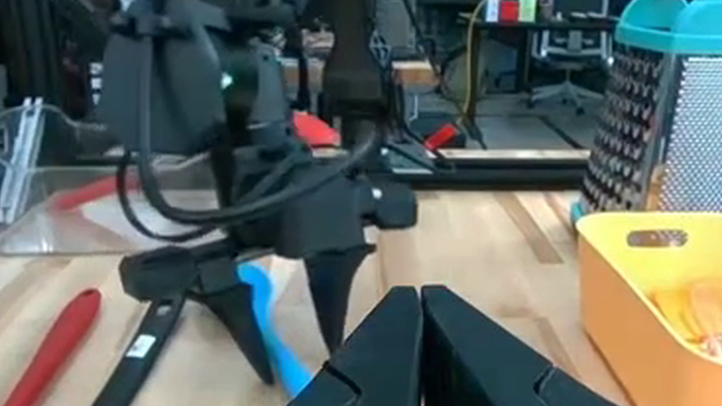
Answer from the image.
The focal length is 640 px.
(1) In this photo, does the spot at [665, 188] lie less than 300 mm from the point the shot was taken from? True or false?
Solution: false
(2) In this photo, does the spot at [484, 93] lie less than 3000 mm from the point the shot was taken from? True or false?
Solution: false
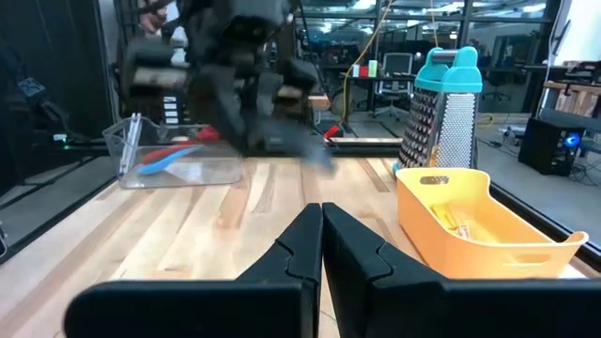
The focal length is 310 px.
(3) In this photo, does the spot at [216, 159] lie less than 1200 mm from the point the shot was taken from? True or false?
Solution: true
(4) In this photo, does the spot at [115, 266] lie less than 500 mm from the point the shot was taken from? True or false?
Solution: true
